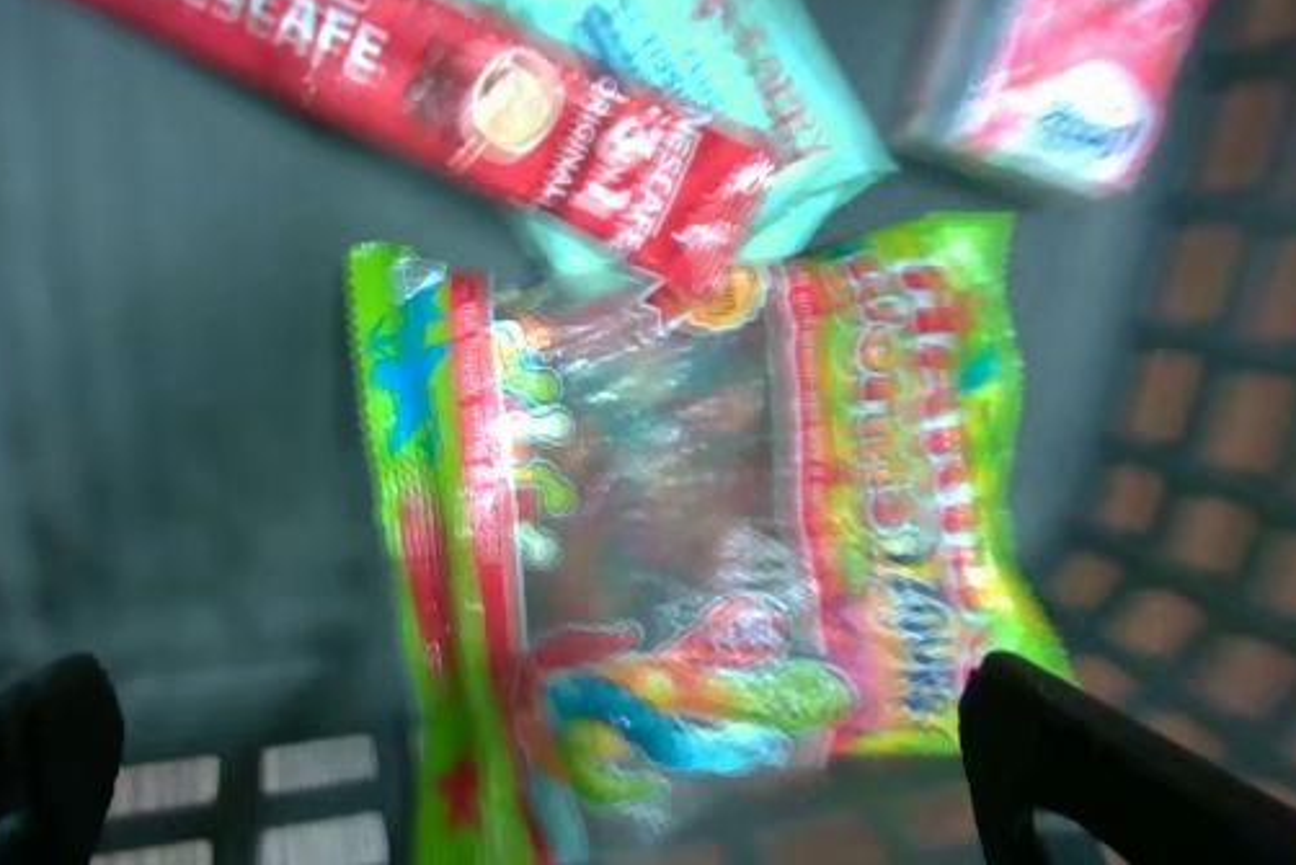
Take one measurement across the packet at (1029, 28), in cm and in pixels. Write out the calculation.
True size ≈ 5.8 cm
Opposite edges: (947, 0), (1176, 79)
Size in the image = √((1176 - 947)² + (79 - 0)²) = 242 px
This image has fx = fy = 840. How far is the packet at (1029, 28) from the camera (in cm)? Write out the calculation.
Depth = focal length · true size / size in the image = 840 · 5.8 / 242 = 20.1 cm
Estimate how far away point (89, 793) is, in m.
0.089
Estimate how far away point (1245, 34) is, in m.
0.206
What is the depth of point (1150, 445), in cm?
23.5
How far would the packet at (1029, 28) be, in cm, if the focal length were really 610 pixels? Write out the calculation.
Depth = focal length · true size / size in the image = 610 · 5.8 / 242 = 14.6 cm
